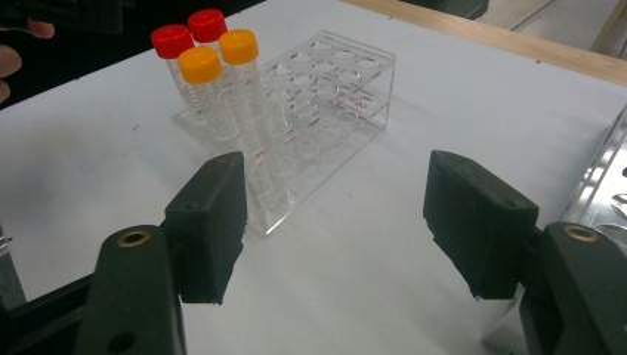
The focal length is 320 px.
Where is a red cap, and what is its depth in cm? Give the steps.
Position in the image: (170, 37)
Opposite edges: (156, 48), (188, 32)
Apparent size = √((188 − 156)² + (48 − 32)²) = 36 px
Physical size ≈ 1.9 cm
Depth = focal length × physical size ÷ apparent size = 320 × 1.9 ÷ 36 = 16.9 cm
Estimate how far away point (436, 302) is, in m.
0.194
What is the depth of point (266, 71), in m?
0.250
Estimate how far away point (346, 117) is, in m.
0.264
